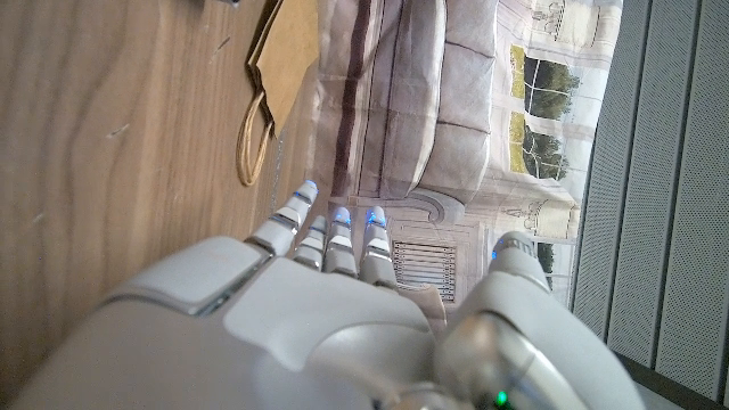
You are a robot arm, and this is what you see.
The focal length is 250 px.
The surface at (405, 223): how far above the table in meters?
0.277
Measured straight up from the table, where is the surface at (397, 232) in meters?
0.257
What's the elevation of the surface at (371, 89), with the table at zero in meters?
0.134
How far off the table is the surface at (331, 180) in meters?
0.069
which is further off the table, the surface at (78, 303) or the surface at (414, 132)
surface at (414, 132)
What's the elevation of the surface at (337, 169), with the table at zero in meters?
0.079
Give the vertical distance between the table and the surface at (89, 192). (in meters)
0.000
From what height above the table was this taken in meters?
0.104
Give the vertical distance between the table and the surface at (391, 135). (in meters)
0.195
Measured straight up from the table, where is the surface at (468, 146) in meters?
0.383
